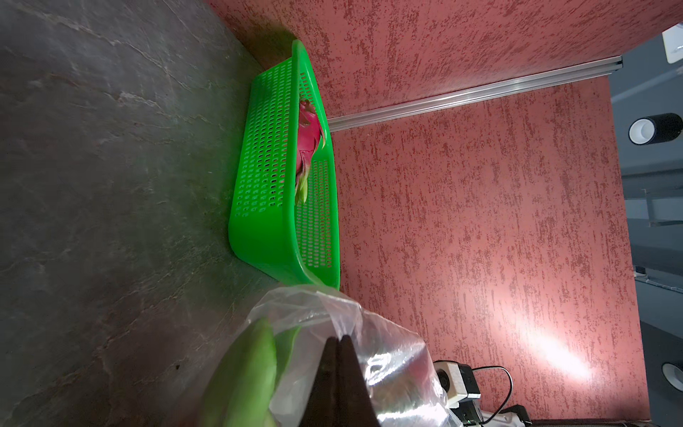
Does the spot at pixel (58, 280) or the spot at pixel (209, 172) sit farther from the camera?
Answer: the spot at pixel (209, 172)
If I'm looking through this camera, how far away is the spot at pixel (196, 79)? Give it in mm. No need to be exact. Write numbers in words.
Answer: two hundred seventy-three millimetres
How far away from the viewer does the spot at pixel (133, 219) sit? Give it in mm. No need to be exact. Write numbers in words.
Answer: one hundred eighty millimetres
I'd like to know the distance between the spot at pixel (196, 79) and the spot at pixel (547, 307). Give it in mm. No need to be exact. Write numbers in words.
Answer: one thousand fifty-two millimetres
